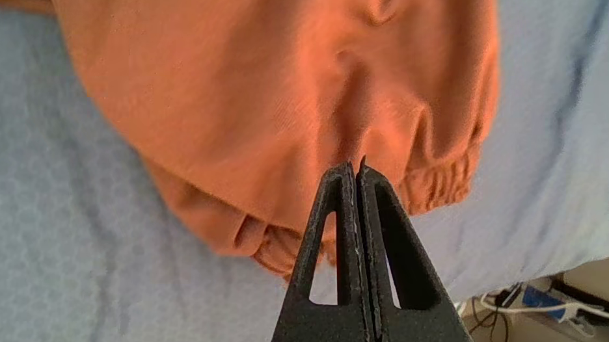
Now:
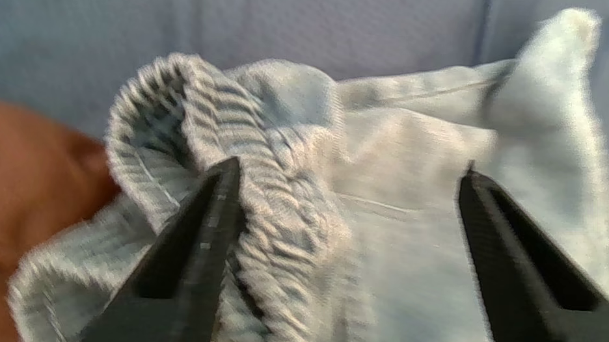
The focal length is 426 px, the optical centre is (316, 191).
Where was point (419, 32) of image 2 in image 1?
out of view
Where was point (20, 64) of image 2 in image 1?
out of view
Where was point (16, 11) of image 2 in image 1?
out of view
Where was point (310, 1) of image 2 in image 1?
out of view
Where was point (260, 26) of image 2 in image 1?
out of view
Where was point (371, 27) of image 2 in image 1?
out of view
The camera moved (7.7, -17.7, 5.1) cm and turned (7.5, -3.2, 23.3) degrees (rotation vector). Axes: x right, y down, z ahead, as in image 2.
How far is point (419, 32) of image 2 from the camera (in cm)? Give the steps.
Same point in image 1: out of view, so can't triangulate
Depth by eye ≈ 29.6 cm
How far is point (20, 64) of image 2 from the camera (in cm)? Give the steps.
Same point in image 1: out of view, so can't triangulate
Depth by eye ≈ 17.7 cm
